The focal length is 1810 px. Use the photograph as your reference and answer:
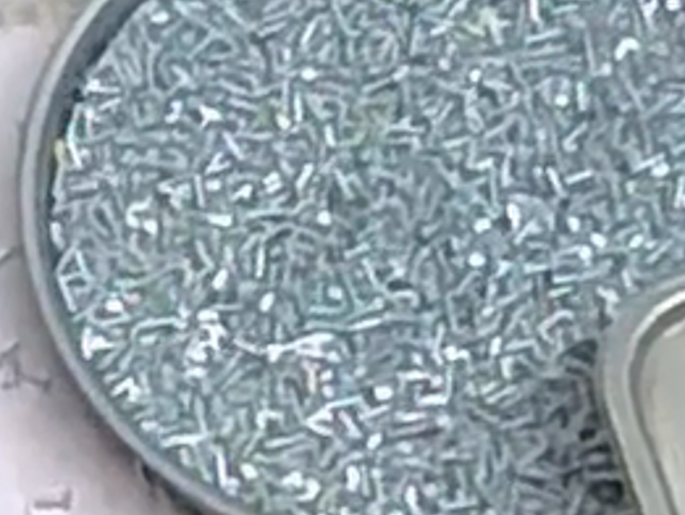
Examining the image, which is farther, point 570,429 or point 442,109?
point 442,109

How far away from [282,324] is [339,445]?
25 millimetres

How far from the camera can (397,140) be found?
0.34 meters

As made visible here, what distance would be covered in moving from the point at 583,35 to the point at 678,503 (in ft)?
0.34

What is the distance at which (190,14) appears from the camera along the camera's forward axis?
0.34 meters

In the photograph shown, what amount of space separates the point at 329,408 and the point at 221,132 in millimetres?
56

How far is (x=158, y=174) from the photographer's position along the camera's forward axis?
32.8cm

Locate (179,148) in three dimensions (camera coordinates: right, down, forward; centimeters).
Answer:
(-3.0, -2.0, 33.1)

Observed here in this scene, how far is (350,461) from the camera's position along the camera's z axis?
312mm

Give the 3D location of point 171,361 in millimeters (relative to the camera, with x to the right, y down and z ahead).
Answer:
(-30, 18, 316)

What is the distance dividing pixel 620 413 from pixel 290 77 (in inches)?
3.87

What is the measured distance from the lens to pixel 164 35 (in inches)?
13.23

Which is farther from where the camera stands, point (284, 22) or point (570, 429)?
point (284, 22)

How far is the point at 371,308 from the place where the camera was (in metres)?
0.33

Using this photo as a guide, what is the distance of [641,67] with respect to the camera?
0.34m

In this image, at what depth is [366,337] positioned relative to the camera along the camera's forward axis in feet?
1.06

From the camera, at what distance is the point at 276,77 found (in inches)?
13.44

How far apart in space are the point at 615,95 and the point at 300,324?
0.240ft

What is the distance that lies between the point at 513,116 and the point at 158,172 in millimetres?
67

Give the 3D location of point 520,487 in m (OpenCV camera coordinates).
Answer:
(0.029, 0.038, 0.304)
